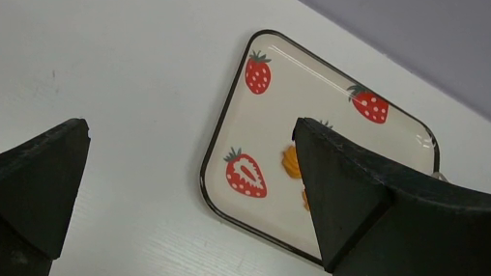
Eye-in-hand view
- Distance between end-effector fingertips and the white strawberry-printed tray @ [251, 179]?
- 31.9 centimetres
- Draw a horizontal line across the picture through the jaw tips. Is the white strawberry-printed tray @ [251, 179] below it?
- yes
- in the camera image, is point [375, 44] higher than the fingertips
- yes
